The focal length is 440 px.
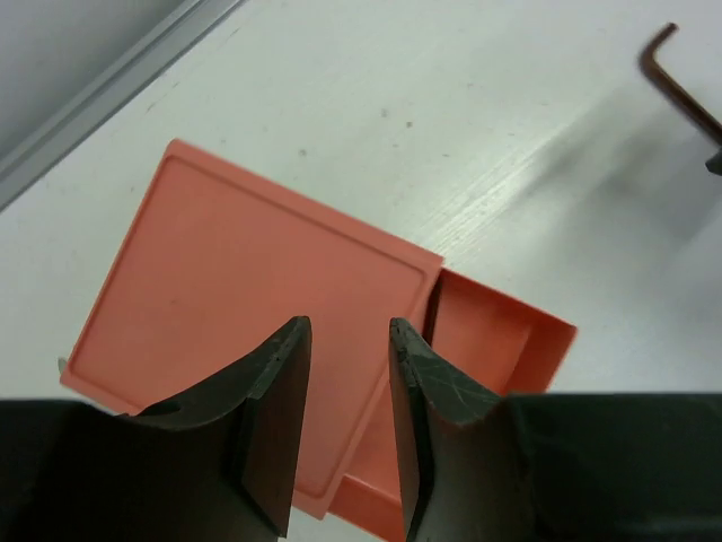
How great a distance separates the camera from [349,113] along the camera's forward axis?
0.43 metres

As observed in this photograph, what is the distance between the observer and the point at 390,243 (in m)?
0.28

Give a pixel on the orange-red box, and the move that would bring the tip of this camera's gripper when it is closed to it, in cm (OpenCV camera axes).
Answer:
[248, 305], offset (-6.9, 0.2, 13.7)

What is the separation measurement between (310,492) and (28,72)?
474mm

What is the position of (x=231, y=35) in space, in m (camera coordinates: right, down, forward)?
(-0.133, -0.243, 0.439)

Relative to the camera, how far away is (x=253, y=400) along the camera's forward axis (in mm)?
79

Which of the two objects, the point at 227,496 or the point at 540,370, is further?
the point at 540,370

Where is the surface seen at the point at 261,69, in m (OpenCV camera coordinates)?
(-0.102, -0.206, 0.436)

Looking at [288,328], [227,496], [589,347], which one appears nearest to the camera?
[227,496]

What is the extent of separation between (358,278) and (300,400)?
162mm

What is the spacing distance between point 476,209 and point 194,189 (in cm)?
25.5

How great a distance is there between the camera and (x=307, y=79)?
43.3 cm

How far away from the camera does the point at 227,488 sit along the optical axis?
0.210 ft

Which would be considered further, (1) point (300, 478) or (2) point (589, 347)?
(2) point (589, 347)

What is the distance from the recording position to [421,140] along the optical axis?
42.4 centimetres

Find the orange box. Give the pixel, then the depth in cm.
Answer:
(226, 271), 28.8 cm

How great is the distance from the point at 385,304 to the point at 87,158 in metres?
0.36

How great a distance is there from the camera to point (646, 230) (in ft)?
1.34

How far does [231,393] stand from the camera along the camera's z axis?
83mm
